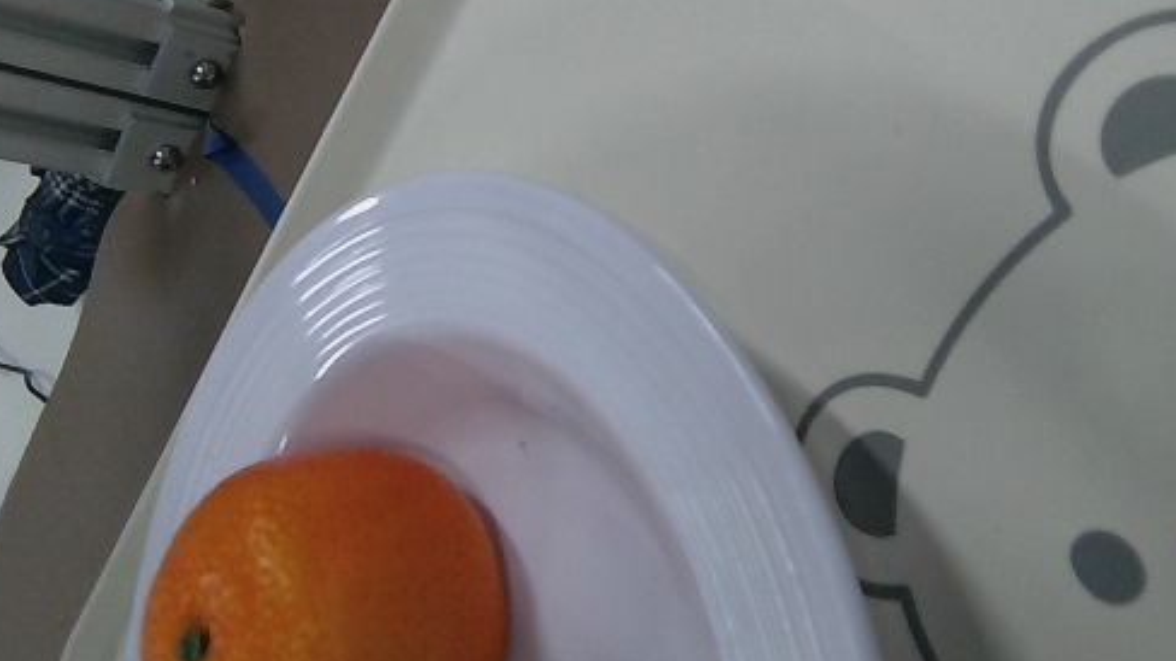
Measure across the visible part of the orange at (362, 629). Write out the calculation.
Real span ≈ 6.3 cm
Endpoints: (143, 657), (504, 612)
Span in the image = sqrt((504 - 143)^2 + (657 - 612)^2) = 364 px
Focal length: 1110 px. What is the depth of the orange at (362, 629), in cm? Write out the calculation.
Depth = focal length * real span / span in the image = 1110 * 6.3 / 364 = 19.2 cm
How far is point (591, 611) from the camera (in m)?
0.202
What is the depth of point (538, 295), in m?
0.188
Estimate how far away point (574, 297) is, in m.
0.182
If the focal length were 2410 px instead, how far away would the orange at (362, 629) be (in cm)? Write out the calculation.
Depth = focal length * real span / span in the image = 2410 * 6.3 / 364 = 41.7 cm
